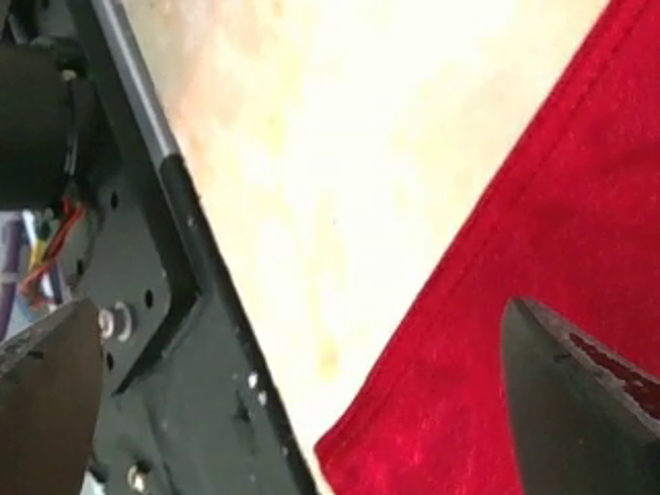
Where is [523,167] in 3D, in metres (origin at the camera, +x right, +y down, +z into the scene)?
(0.038, -0.016, 0.173)

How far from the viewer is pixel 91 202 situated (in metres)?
0.32

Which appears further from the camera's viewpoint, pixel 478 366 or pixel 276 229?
pixel 276 229

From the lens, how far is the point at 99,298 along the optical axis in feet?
1.04

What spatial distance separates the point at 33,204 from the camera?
324 millimetres

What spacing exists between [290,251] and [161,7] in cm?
10.8

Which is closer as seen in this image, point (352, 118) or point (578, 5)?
point (578, 5)

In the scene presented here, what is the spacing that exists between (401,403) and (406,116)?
65mm

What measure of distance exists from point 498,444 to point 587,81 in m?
0.08

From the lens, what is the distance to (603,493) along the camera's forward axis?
100 millimetres

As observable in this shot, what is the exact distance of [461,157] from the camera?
0.19m

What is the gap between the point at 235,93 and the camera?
0.852 feet

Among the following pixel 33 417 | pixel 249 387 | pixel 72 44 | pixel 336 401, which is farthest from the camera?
pixel 72 44

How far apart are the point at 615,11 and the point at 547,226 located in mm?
42

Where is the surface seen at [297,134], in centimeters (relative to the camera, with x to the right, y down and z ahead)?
(-0.9, -3.0, 23.7)

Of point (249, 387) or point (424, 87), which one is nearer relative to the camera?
point (424, 87)

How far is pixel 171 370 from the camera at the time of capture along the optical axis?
29.4 centimetres

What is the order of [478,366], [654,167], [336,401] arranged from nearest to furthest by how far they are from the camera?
[654,167] → [478,366] → [336,401]

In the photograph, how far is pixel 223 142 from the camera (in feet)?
0.88

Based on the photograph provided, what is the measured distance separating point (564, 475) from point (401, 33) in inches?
4.60

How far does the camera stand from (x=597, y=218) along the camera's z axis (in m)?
0.16

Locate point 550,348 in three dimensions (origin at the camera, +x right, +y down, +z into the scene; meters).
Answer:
(0.030, 0.013, 0.121)
